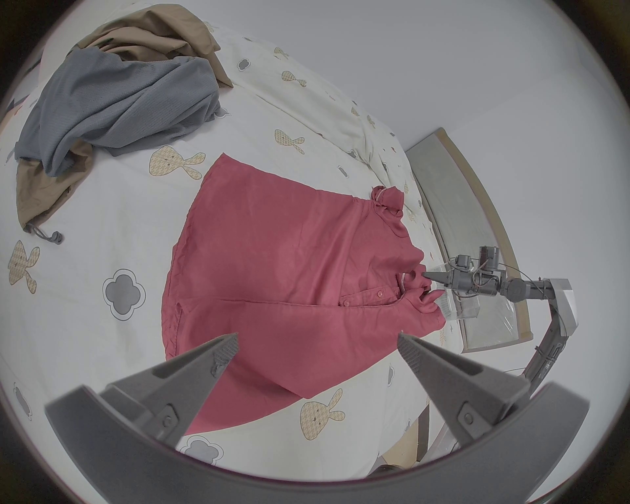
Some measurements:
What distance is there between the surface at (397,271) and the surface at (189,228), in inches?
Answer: 17.1
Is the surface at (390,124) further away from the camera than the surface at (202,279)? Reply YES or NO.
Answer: YES
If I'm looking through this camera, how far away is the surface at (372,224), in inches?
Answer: 16.3
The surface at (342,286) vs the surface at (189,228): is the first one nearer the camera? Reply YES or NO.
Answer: NO
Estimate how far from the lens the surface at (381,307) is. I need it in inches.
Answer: 11.8
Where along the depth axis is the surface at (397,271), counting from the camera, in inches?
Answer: 16.0
